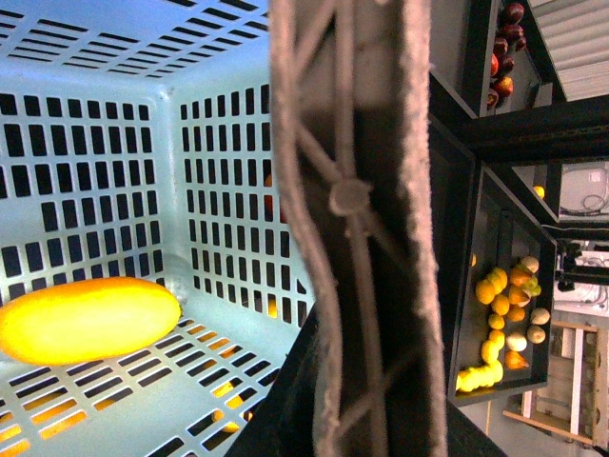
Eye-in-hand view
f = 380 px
In this picture, how far from the camera is the slotted floor at (144,401)?
A: 12 centimeters
B: 25 centimeters
=> B
Give me the range from the camera to the elongated yellow mango at (87,319).
A: 25 centimeters
B: 16 centimeters
=> A
depth from camera for the surface at (265,268)
A: 30 centimeters
B: 57 centimeters
=> A
Looking at this photo, would you say the surface at (264,169) is nearer to the camera than the surface at (229,268)?
A: No
B: Yes
=> B
The surface at (254,310) vs the surface at (198,390), which is nearer the lens?
A: the surface at (254,310)
B: the surface at (198,390)
=> B
What distance separates the surface at (111,358) from the camera?
A: 29 centimeters
B: 13 centimeters
C: 6 centimeters
D: 62 centimeters
=> A
